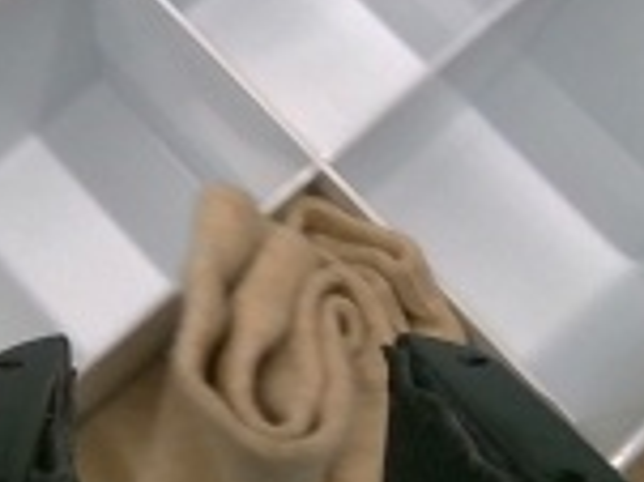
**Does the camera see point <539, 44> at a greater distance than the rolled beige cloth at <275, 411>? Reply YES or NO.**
YES

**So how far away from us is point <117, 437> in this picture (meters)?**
0.152m

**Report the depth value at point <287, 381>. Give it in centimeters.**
13.2cm

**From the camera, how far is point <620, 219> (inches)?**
9.0in

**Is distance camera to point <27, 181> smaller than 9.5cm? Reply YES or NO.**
NO

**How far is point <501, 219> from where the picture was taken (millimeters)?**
225mm

